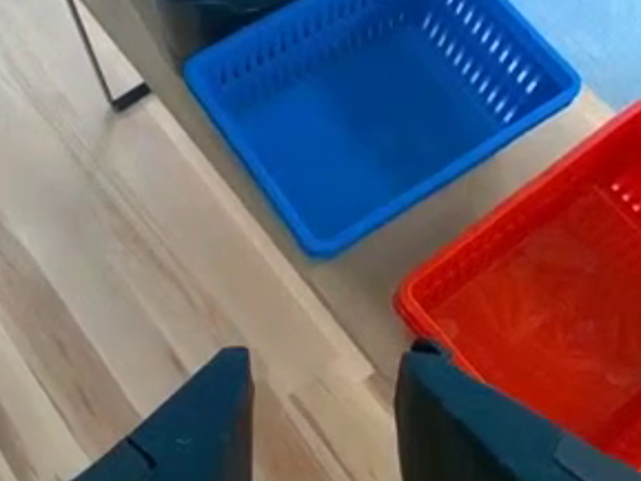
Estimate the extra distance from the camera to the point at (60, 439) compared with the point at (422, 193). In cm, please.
14.5 cm
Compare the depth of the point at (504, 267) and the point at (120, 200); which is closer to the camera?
the point at (504, 267)
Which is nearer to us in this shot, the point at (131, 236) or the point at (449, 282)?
the point at (449, 282)
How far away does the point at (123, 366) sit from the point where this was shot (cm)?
49.1 cm
